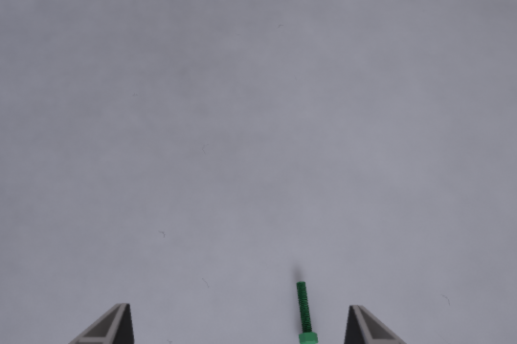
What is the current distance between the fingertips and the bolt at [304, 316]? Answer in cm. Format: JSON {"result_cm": 11.0}
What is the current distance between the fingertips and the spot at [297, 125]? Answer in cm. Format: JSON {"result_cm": 20.8}
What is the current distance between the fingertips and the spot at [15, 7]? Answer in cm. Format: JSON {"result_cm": 38.0}
